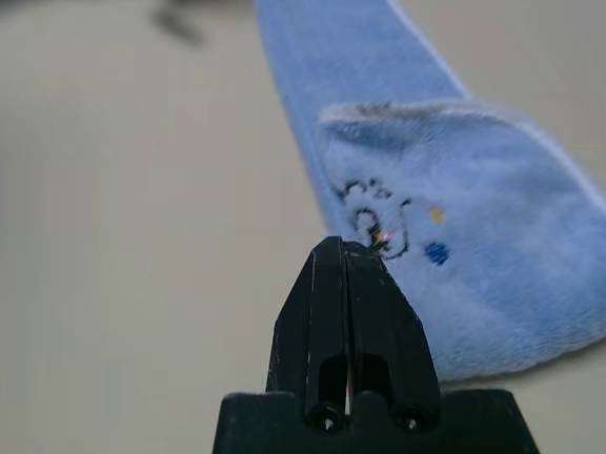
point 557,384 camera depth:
6.3 in
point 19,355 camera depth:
6.5 in
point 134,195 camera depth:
8.5 in
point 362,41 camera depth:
11.7 in
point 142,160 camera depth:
9.1 in
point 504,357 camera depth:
5.8 in
